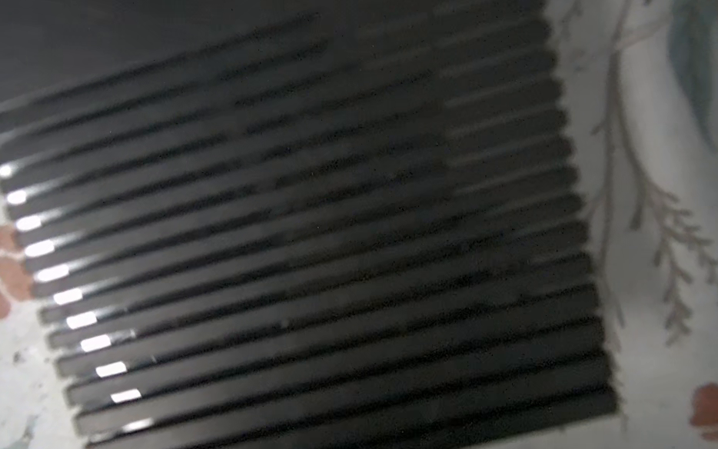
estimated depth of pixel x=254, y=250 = 0.06 m.
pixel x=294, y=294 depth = 0.06 m.
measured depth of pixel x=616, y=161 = 0.08 m.
